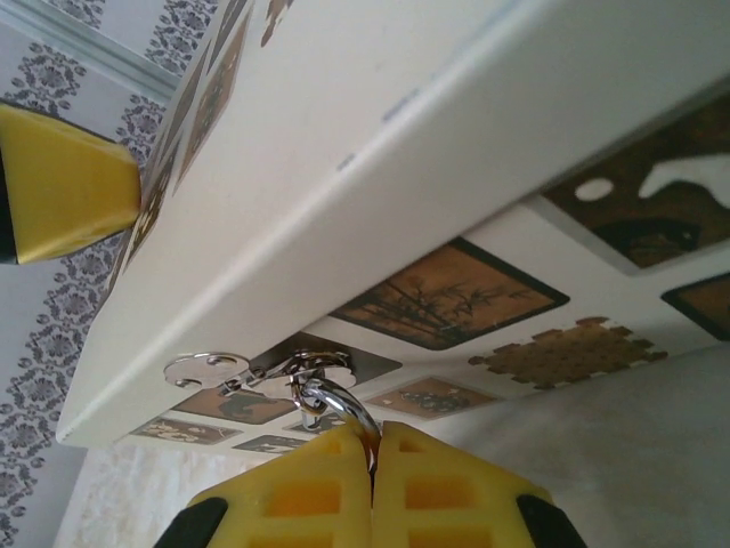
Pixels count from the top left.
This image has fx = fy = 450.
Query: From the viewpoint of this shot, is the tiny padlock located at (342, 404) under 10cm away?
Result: yep
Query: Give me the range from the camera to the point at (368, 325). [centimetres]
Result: 7.4cm
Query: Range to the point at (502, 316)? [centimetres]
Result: 7.0cm
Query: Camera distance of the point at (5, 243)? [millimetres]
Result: 165mm
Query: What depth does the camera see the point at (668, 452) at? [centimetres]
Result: 8.4cm
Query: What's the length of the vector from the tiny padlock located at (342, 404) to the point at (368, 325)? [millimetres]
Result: 21mm
